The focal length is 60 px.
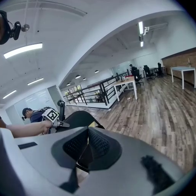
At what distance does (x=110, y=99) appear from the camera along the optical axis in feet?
8.598

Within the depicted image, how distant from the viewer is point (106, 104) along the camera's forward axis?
2.182 meters

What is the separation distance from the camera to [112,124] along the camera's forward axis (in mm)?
1341

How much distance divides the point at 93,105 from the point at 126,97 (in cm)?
152.2

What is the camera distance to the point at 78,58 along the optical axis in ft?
6.200

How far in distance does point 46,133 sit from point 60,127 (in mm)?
107

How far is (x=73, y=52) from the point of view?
1942 millimetres

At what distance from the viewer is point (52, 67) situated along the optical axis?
3.254 m

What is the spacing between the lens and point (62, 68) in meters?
3.028

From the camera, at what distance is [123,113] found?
1579mm

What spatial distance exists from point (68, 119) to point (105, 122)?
128.5cm

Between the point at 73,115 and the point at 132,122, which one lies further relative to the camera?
the point at 132,122

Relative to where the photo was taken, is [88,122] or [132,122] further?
[132,122]

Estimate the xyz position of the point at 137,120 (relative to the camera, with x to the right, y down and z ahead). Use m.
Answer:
(0.924, 0.501, 1.159)

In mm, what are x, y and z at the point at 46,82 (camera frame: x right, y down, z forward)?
(-4266, -1337, 3608)

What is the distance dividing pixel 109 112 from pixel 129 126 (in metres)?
0.868

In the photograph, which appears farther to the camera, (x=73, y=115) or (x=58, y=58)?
(x=58, y=58)
